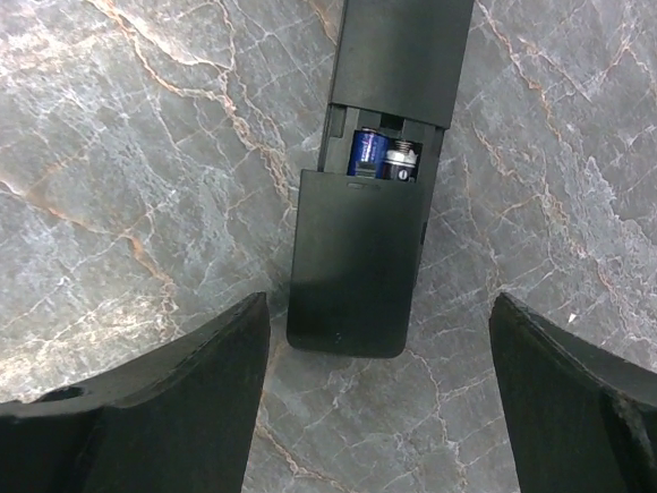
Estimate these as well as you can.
Which of these is closer to the viewer: the point at <350, 482> or the slim black bar seen at <384, 143>? The slim black bar seen at <384, 143>.
Say the depth of the point at <494, 13>. Approximately 0.156 m.
Who's farther from the camera here, the point at <222, 421> or the point at <478, 9>? The point at <478, 9>.
camera to the point at <577, 92> distance pls Approximately 0.165 m.
